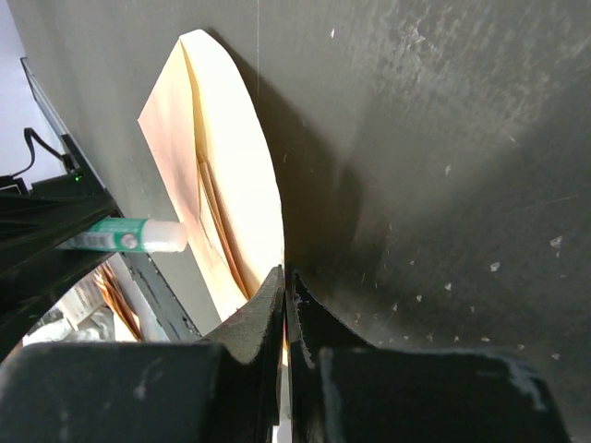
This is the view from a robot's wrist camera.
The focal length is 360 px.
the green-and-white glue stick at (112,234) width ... 1.9 cm
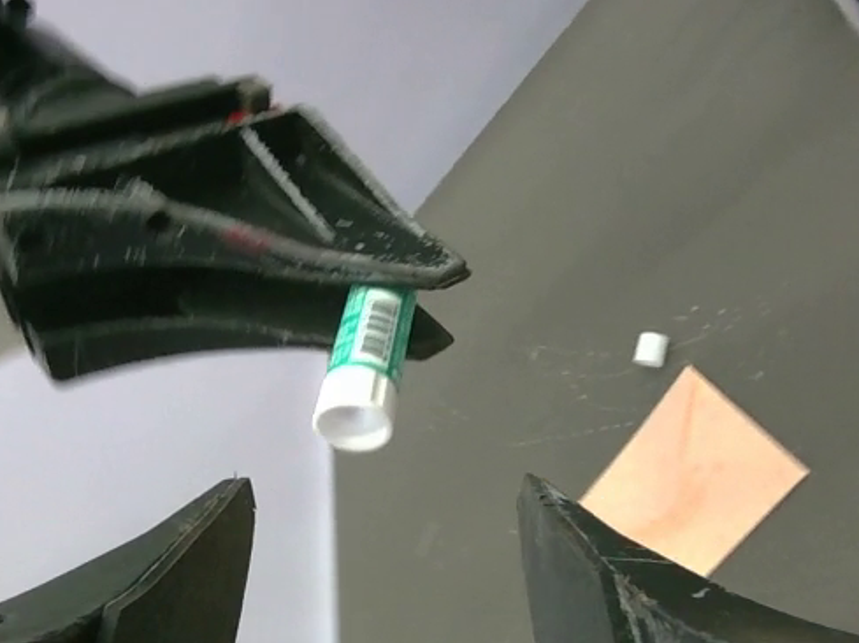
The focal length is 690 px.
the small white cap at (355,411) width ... 1.8 cm
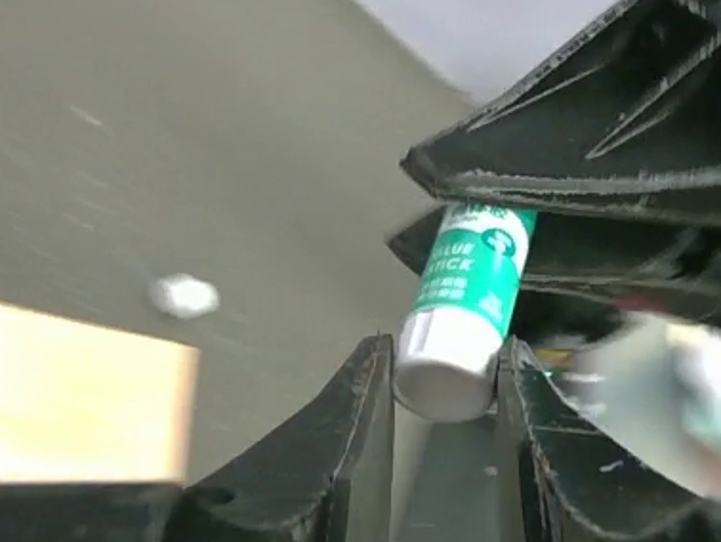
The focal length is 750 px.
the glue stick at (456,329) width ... 1.8 cm
